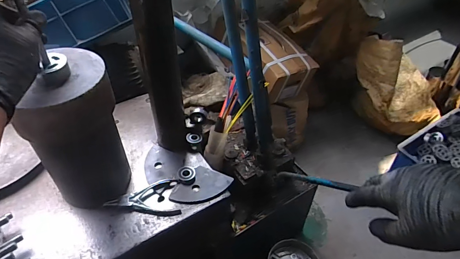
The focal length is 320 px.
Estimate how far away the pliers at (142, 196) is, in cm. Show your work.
Opposite edges: (103, 205), (178, 181)
Physical size parallel to the image plane ≈ 14.8 cm
Apparent size = √((178 - 103)² + (205 - 181)²) = 79 px
Depth = focal length · physical size / apparent size = 320 · 14.8 / 79 = 59.9 cm
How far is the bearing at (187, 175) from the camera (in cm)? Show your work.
Opposite edges: (186, 166), (186, 185)
Physical size parallel to the image plane ≈ 3.8 cm
Apparent size = 185 - 166 = 19 px
Depth = focal length · physical size / apparent size = 320 · 3.8 / 19 = 64.0 cm
